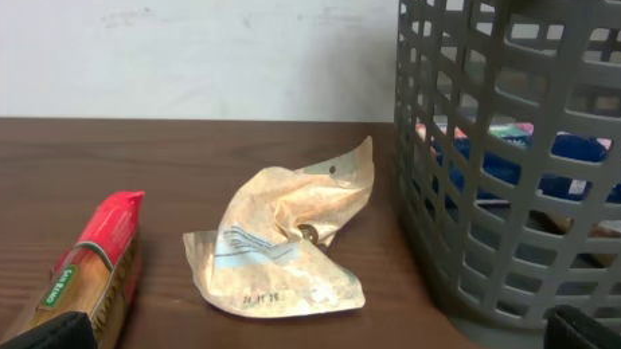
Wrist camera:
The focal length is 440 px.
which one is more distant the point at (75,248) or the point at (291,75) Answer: When the point at (75,248) and the point at (291,75) are compared by camera distance, the farther is the point at (291,75).
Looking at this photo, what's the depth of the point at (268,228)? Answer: The range from the camera to the point at (268,228) is 338 mm.
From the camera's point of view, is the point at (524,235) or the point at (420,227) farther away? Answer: Of the point at (420,227) and the point at (524,235), the camera is farther from the point at (420,227).
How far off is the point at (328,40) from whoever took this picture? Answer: The distance between the lens and the point at (328,40) is 579 mm.
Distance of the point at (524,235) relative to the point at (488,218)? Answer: The point at (488,218) and the point at (524,235) are 20 mm apart.
